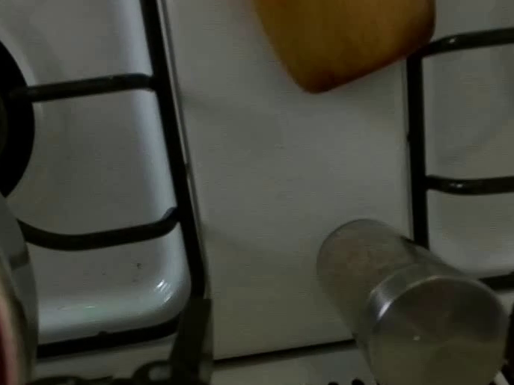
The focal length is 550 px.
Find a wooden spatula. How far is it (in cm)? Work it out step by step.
Location: (342, 30)
Edge pixels: (270, 40), (428, 40)
Apparent size = 428 − 270 = 158 px
Real size ≈ 6.3 cm
Distance from the camera = focal length × real size / apparent size = 550 × 6.3 / 158 = 21.9 cm
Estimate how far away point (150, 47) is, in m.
0.227
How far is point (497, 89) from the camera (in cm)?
26.1
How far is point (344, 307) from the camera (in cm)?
20.3
